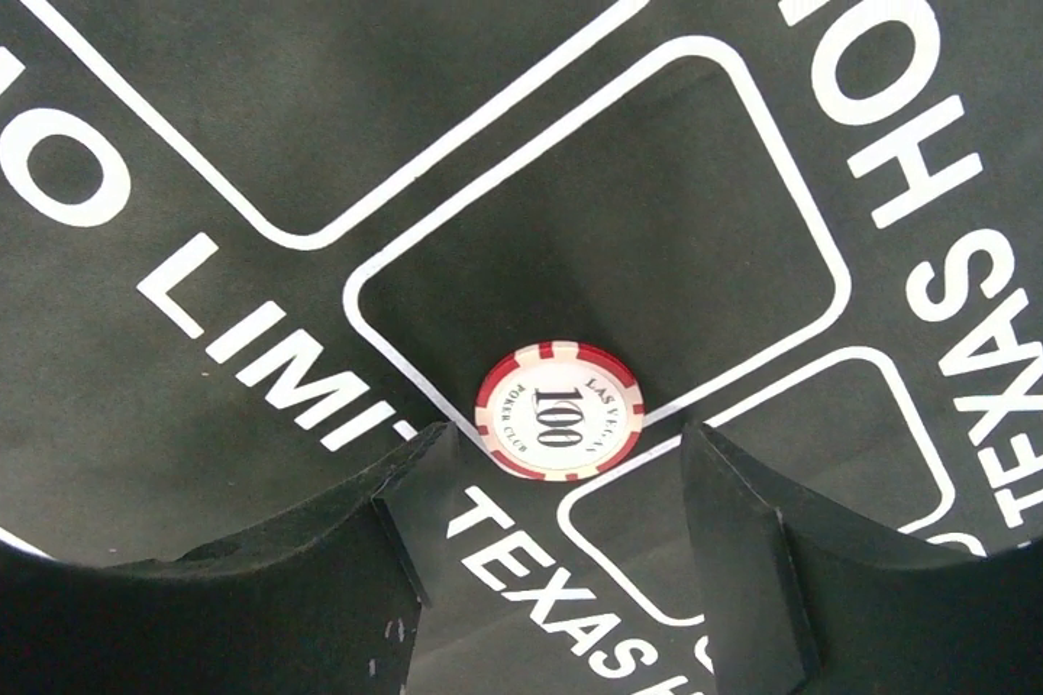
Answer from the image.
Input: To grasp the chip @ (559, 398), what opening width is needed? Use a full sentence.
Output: The estimated width of the chip @ (559, 398) is 0.040 meters.
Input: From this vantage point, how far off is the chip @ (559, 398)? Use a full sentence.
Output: From the viewpoint of this photo, the chip @ (559, 398) is 0.146 meters away.
